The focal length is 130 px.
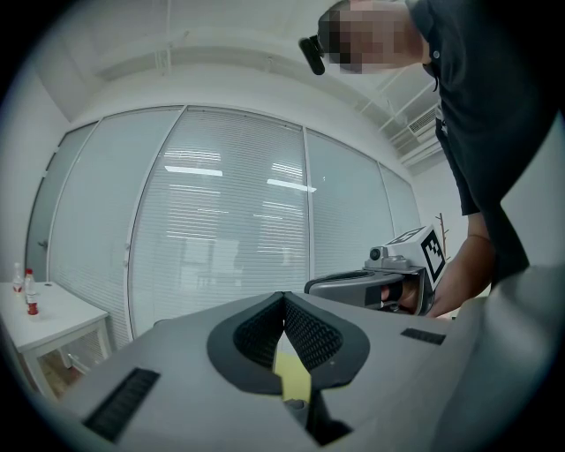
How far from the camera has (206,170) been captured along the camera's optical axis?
739 millimetres

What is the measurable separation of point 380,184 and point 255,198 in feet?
4.752

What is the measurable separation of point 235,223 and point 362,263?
1003 millimetres

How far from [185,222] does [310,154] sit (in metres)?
1.045

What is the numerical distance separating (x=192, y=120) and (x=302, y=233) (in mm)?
1234

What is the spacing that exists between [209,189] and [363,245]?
1214 mm

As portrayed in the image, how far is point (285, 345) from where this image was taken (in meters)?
0.600

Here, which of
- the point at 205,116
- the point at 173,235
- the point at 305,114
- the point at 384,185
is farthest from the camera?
the point at 384,185

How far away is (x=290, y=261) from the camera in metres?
0.793

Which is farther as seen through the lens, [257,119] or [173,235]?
[257,119]

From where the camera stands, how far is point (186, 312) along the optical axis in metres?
0.545

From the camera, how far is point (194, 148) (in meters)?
0.740

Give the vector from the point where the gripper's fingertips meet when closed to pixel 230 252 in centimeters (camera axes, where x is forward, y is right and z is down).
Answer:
(58.5, -29.9, 8.9)

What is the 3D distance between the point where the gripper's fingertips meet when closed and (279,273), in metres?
0.684

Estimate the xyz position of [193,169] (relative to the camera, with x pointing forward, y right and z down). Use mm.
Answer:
(714, -571, -356)

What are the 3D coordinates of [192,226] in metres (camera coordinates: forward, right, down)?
(0.654, -0.503, 0.002)

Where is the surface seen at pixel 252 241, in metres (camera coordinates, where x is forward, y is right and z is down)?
(0.746, -0.182, 0.088)

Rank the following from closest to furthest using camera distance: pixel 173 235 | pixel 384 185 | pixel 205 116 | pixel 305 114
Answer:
pixel 173 235
pixel 205 116
pixel 305 114
pixel 384 185

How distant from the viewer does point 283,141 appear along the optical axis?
3.246 feet

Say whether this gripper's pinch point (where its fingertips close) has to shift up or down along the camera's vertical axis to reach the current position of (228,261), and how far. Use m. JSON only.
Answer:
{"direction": "down", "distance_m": 0.141}

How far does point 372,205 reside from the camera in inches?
46.62

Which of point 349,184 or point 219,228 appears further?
point 349,184

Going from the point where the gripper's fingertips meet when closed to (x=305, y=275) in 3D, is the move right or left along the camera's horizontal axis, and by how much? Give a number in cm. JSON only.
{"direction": "right", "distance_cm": 12.4}

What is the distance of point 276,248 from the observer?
783mm

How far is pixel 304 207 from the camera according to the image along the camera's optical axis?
0.907 m

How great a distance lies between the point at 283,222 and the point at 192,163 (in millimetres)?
711
